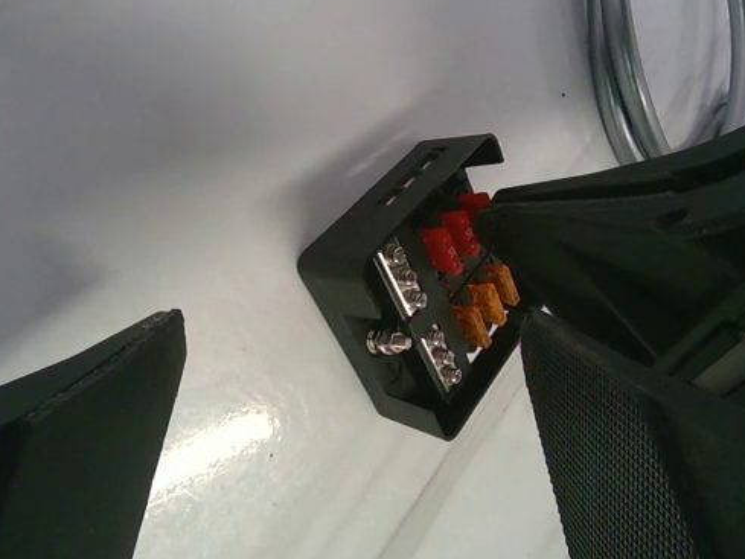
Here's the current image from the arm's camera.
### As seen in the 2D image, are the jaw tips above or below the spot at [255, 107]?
Below.

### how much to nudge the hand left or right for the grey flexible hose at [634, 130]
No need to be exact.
Right: 18 centimeters.

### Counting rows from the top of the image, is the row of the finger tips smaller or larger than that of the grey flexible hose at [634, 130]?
Larger.

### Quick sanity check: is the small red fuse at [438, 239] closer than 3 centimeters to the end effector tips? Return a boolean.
False

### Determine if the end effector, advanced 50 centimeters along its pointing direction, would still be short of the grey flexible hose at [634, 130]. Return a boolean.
False

